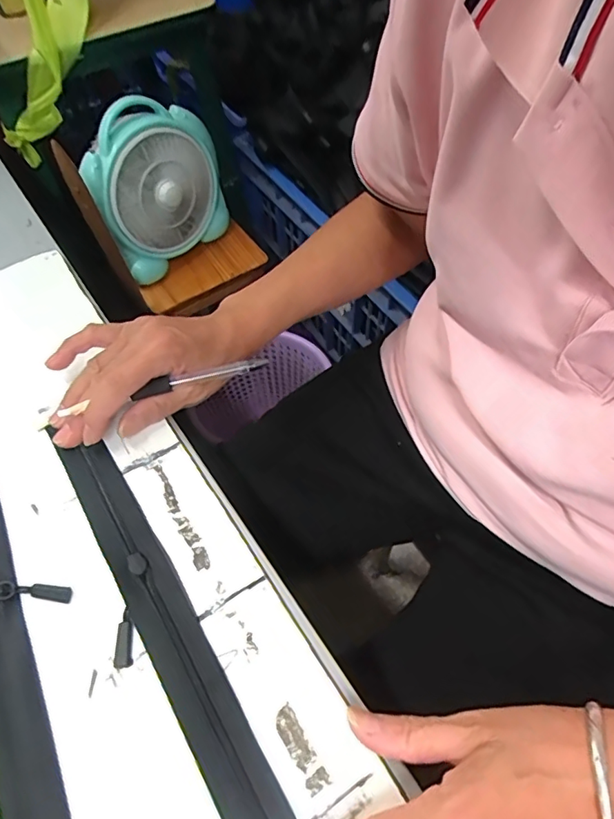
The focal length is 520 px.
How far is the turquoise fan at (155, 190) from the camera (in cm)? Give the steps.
Edge pixels: (117, 100), (193, 247)
Real span ~ 26.4 cm
Span in pixels = sqrt((193 - 117)**2 + (247 - 100)**2) = 165 px
Depth = focal length * real span / span in pixels = 520 * 26.4 / 165 = 83.2 cm
